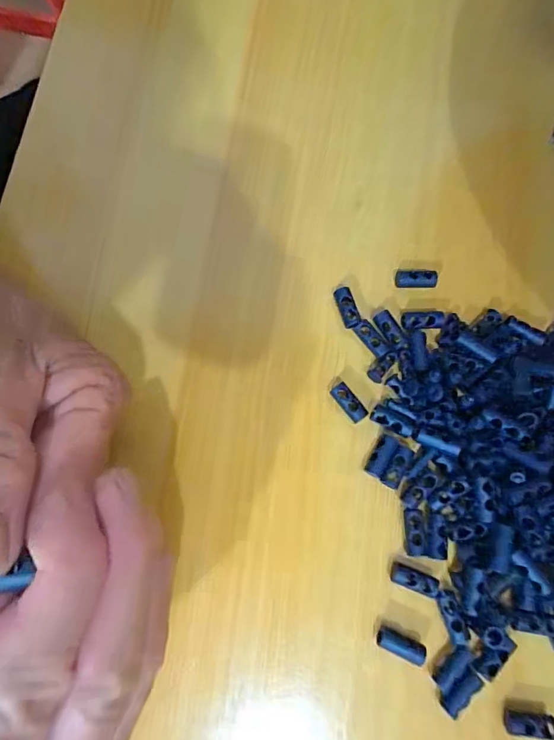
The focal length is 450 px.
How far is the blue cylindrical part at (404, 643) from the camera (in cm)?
17.7
